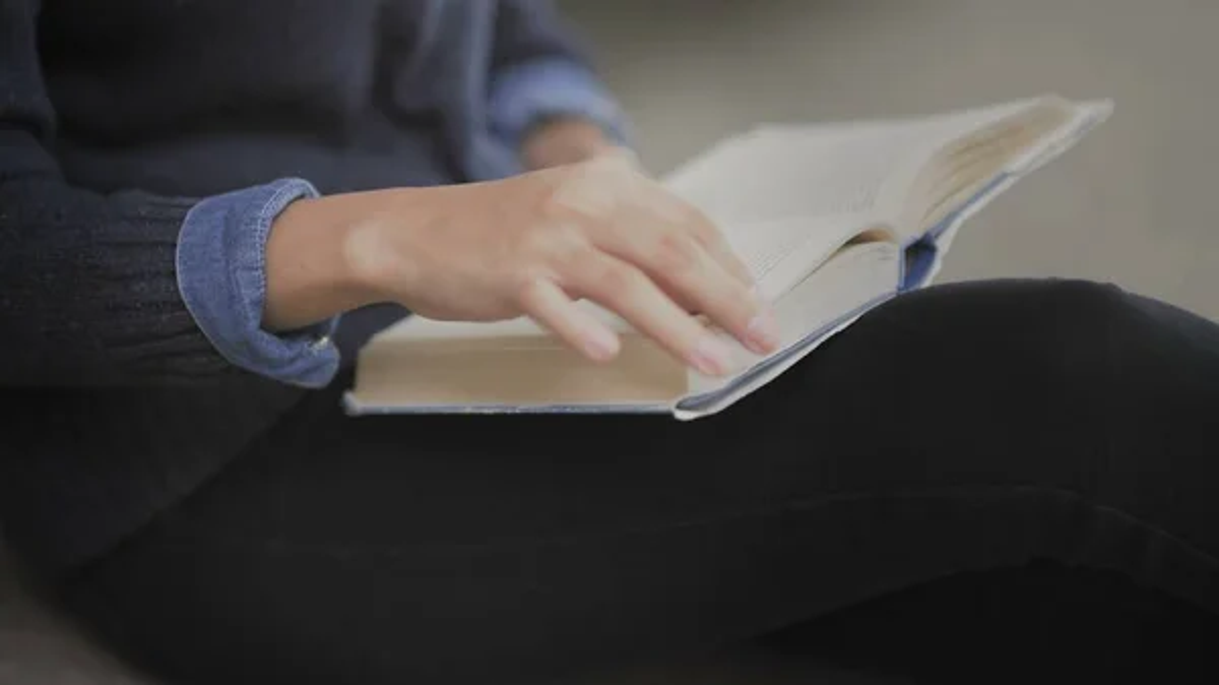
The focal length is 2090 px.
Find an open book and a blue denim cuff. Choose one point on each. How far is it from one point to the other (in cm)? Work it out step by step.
Open book: pixel (791, 242), depth ≈ 77.4 cm
Blue denim cuff: pixel (244, 285), depth ≈ 74.6 cm
Difference across the image ≈ 19.8 cm
Depth difference = 77.4 − 74.6 = 2.8 cm
Total distance = √(difference across the image² + depth difference²) = √(19.8² + 2.8²) = 20.0 cm
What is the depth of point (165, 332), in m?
0.765
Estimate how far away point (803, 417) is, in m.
0.767
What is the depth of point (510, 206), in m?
0.697
